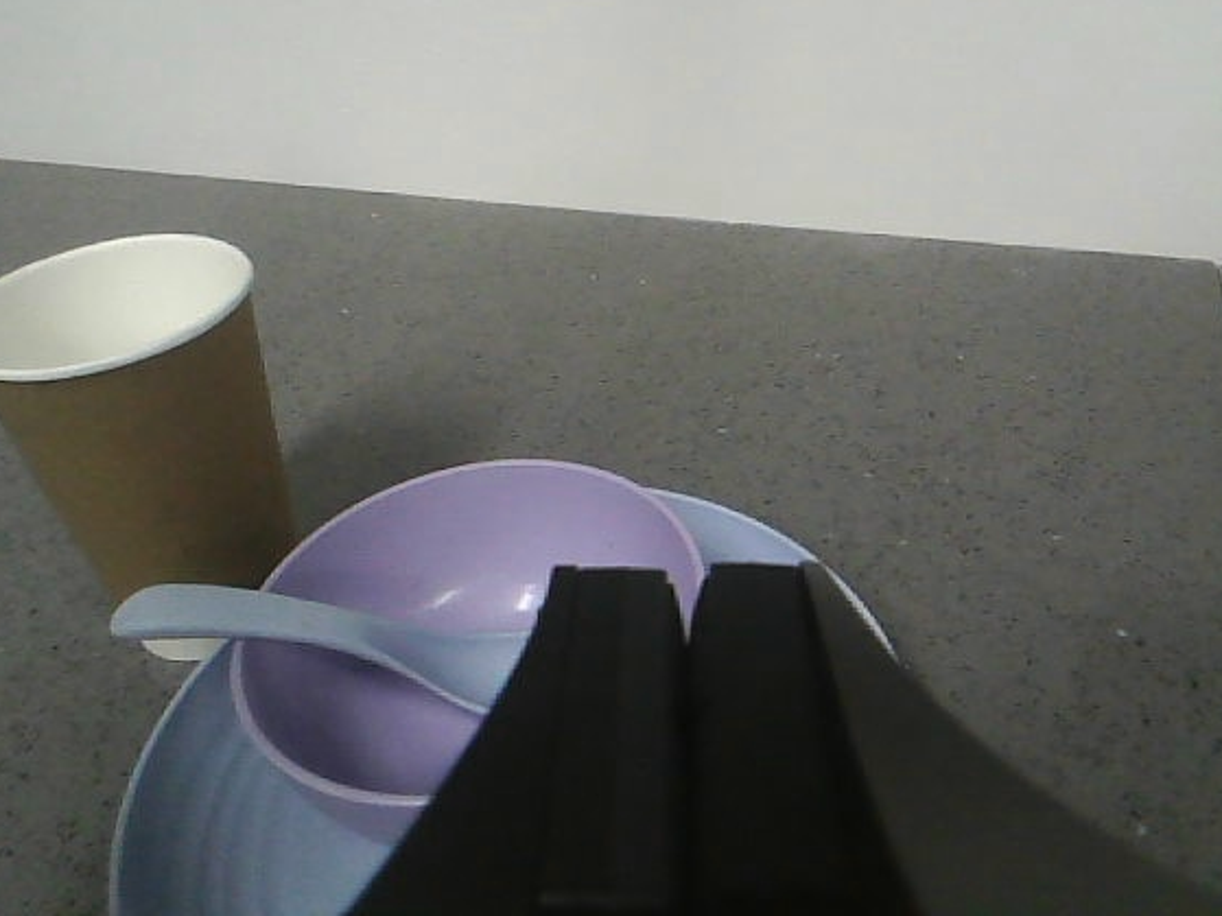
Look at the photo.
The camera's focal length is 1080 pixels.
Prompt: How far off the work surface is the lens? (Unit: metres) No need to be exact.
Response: 0.28 m.

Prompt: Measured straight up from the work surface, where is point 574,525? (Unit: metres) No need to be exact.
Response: 0.04 m.

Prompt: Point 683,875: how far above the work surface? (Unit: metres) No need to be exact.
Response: 0.22 m.

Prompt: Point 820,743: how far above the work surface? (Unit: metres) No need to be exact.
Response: 0.21 m.

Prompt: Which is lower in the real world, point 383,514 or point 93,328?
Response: Point 383,514.

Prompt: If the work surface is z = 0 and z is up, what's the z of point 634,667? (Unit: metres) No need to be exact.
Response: 0.21 m.

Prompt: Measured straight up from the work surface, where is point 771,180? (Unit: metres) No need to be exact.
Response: 0.03 m.

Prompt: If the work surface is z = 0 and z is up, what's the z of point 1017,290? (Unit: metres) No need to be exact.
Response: 0.00 m.

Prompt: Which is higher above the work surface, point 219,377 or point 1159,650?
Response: Point 219,377.

